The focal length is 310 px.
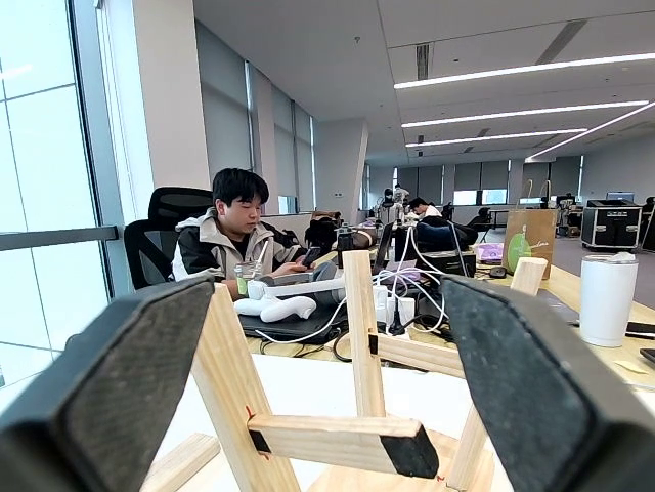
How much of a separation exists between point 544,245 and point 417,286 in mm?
722

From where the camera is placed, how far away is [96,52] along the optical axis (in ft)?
5.089

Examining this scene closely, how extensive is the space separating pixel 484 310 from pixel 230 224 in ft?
4.020

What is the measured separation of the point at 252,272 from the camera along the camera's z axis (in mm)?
966

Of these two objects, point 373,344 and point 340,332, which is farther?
point 340,332

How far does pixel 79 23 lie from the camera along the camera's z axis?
1.552m

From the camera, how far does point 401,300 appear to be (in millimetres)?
665

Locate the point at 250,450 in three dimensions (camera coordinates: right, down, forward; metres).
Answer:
(-0.047, 0.114, 0.192)

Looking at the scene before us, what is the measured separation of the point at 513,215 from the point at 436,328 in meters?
0.843

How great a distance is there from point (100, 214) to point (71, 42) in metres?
0.890

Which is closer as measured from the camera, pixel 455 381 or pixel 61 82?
pixel 455 381

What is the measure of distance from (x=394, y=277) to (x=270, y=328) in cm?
31.4

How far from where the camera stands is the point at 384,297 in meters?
0.697

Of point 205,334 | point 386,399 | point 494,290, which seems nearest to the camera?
point 494,290

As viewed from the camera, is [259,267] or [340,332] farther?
[259,267]

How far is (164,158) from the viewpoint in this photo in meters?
1.639

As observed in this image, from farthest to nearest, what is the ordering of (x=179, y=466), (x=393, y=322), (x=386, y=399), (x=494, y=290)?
(x=393, y=322) → (x=386, y=399) → (x=179, y=466) → (x=494, y=290)

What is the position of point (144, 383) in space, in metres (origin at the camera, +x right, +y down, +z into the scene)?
(-0.038, 0.025, 0.065)

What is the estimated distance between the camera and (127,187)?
1.632m

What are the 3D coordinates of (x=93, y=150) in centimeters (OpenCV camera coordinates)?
(-124.7, -61.5, 166.2)

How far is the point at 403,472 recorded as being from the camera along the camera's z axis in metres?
0.140

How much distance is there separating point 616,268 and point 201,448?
2.483 ft

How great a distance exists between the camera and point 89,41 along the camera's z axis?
155.3 cm
